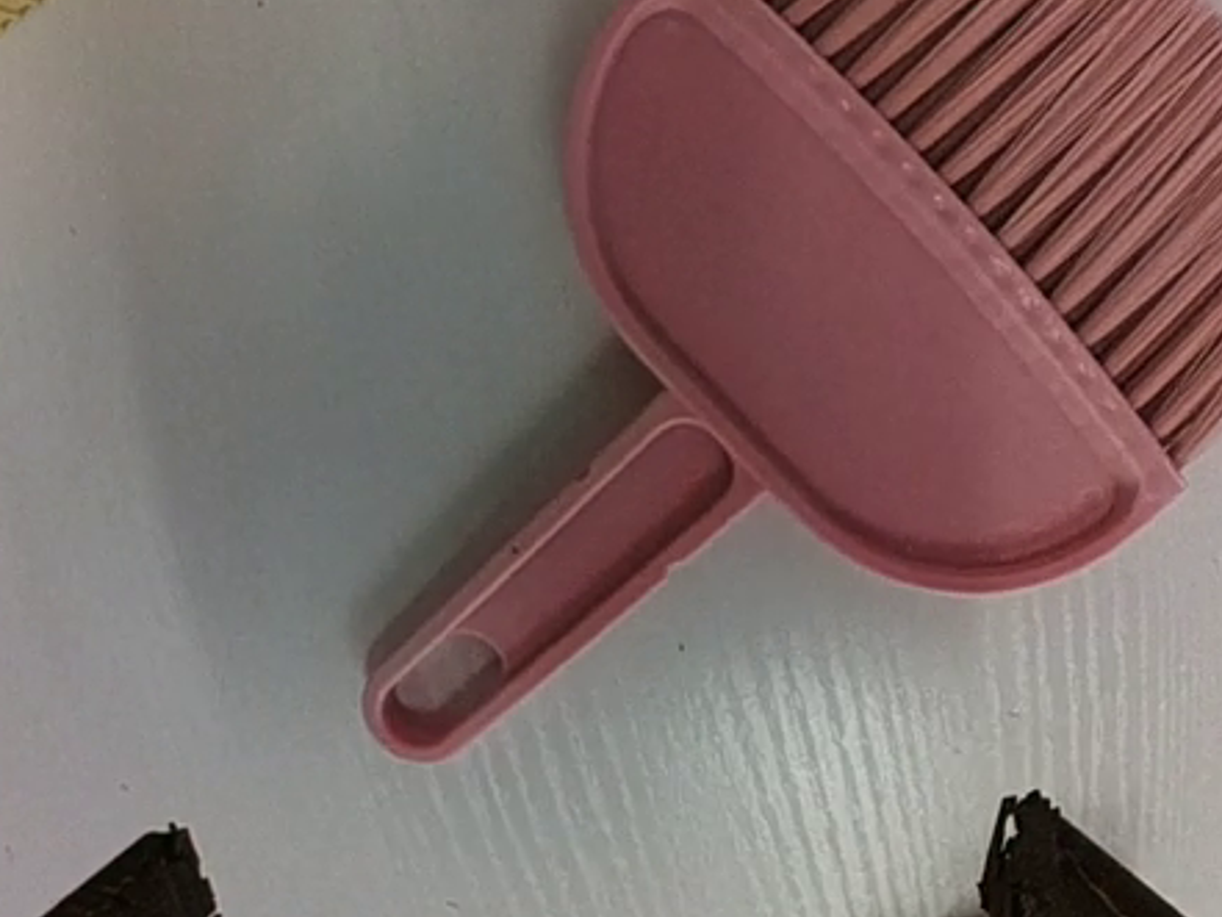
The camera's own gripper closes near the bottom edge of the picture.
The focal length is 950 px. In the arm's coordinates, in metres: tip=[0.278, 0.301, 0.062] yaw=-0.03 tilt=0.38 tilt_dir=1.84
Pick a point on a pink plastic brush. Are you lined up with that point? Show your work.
Pink plastic brush: pixel (951, 217)
Where the gripper would land: (641, 677)
Gap right in the picture: about 0.049 m
Gap up in the picture: about 0.076 m
Picture right, in the arm's axes = (cos(yaw), sin(yaw)) = (cos(-0.03), sin(-0.03)) = (1.000, -0.030)
Picture up, in the arm's axes = (-sin(yaw), cos(yaw)) = (0.030, 1.000)
Move = gap right * picture right + gap up * picture up = 0.049 * (1.000, -0.030) + 0.076 * (0.030, 1.000) = (0.051, 0.075) m
New position = tip + move = (0.278, 0.301) + (0.051, 0.075) = (0.329, 0.376) m
Length of the move = sqrt(0.051^2 + 0.075^2) = 0.091 m
Lined up (within 0.02 m)? 0.091 >= 0.02, so no
